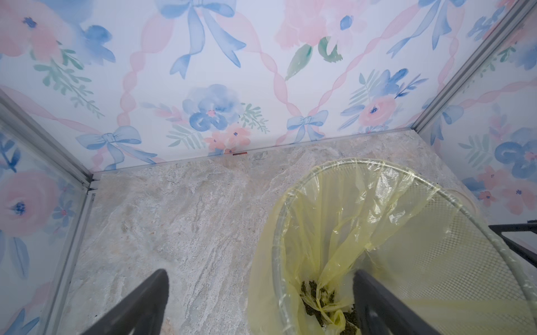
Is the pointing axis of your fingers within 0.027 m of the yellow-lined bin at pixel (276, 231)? Nope
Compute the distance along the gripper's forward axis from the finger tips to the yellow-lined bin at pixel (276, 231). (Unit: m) 0.092
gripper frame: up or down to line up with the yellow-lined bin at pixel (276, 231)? down
